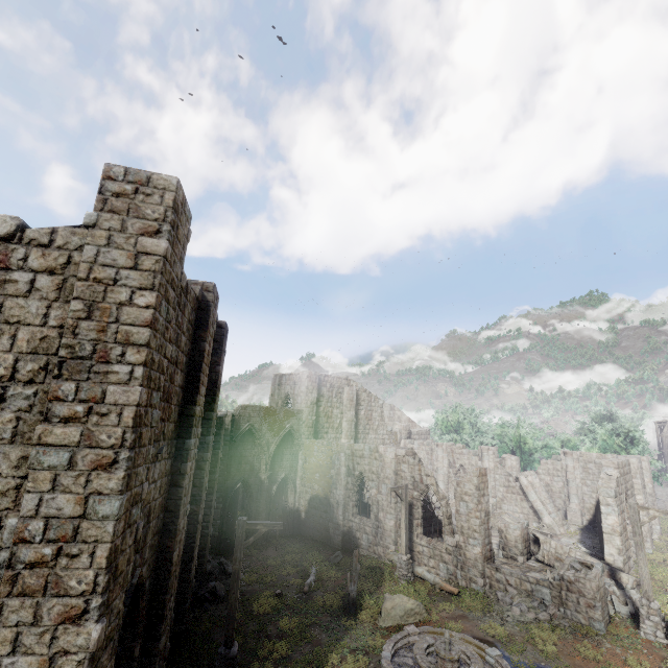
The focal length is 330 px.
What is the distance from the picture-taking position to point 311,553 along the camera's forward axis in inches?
837

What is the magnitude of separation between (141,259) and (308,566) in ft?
65.9

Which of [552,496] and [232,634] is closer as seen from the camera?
[232,634]

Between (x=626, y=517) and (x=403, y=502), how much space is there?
1383 centimetres

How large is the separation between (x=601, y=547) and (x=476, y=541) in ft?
38.0

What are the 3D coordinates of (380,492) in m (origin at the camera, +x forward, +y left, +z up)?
(21.86, -3.04, -10.35)

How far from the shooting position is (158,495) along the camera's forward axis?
8.55 meters

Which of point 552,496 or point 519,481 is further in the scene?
point 552,496

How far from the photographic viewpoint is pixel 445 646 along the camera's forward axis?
10758 mm

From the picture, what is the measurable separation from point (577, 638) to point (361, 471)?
13.4 meters

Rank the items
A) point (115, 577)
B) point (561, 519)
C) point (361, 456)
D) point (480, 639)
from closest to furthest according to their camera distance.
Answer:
1. point (115, 577)
2. point (480, 639)
3. point (361, 456)
4. point (561, 519)

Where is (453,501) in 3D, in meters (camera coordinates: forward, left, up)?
(32.69, -11.70, -16.39)

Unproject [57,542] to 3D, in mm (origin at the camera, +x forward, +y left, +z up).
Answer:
(4840, 4000, -3017)

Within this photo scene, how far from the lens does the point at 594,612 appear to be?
13.3 metres

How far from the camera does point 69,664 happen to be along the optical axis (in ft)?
14.9

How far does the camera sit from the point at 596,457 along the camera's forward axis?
29328mm

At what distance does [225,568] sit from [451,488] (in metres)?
23.0

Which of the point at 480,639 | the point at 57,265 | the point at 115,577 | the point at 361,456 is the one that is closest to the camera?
the point at 115,577

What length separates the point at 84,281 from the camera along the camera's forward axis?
5672 millimetres

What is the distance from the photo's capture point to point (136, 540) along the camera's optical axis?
19.6ft

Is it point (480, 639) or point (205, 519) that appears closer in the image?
point (480, 639)

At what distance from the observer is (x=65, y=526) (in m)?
4.90

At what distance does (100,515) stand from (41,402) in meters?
2.08
